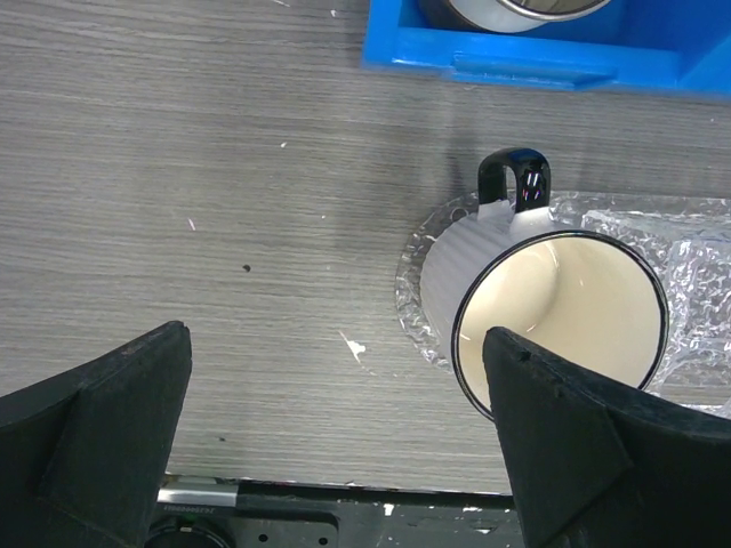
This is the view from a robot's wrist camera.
est. distance the surface at x=115, y=123 to the surface at x=591, y=392 = 270 millimeters
the surface at x=556, y=266 farther than the surface at x=591, y=392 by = 191 millimeters
depth at the surface at x=226, y=292 = 292 millimeters
the surface at x=610, y=204 depth estimate = 292 millimeters
depth to the surface at x=347, y=472 = 327 millimeters
